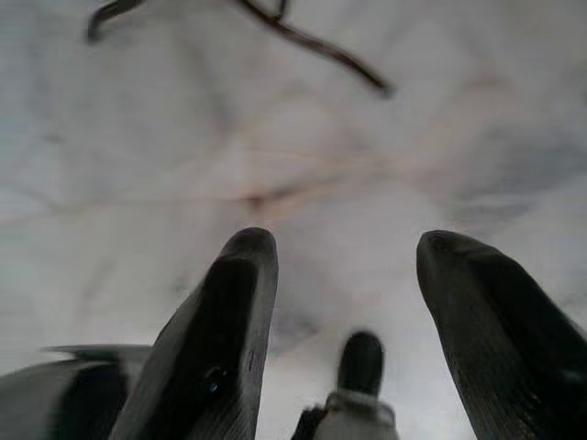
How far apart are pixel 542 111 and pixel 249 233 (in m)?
0.90

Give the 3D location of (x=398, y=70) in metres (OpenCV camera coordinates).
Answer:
(0.220, -0.302, 0.772)

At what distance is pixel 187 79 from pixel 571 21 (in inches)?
32.27

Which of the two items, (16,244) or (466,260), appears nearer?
(466,260)

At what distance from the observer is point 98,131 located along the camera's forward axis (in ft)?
2.62

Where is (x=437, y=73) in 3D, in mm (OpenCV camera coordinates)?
(304, -296, 777)

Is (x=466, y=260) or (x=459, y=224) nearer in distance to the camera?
(x=466, y=260)

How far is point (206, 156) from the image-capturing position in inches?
30.13

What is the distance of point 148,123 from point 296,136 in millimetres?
319

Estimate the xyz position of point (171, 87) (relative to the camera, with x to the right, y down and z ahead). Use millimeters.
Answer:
(-256, -271, 789)

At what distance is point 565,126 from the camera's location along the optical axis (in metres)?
0.77

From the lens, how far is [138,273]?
75.3cm

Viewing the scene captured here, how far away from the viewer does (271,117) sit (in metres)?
0.76

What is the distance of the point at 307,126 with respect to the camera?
748mm

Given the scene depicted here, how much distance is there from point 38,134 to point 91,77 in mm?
172

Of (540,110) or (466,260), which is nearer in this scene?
(466,260)

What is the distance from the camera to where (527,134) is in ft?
2.54

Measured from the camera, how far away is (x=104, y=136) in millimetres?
796

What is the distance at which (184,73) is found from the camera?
2.588 feet

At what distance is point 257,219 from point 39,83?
588 mm

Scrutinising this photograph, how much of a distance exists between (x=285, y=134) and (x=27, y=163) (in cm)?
57.3
